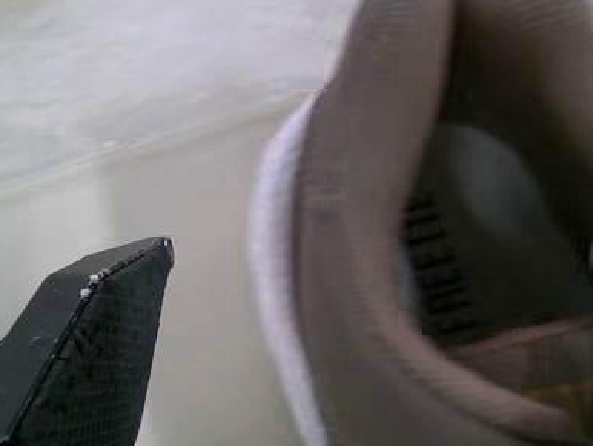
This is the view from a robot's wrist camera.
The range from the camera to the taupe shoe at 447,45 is 10.8 centimetres.
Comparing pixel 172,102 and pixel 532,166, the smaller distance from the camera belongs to pixel 532,166.
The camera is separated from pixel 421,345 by 9.1 centimetres.
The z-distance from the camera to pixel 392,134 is 10.6 centimetres.
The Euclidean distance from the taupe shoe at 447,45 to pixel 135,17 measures 15.7 centimetres.
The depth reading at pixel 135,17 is 23.1 centimetres.
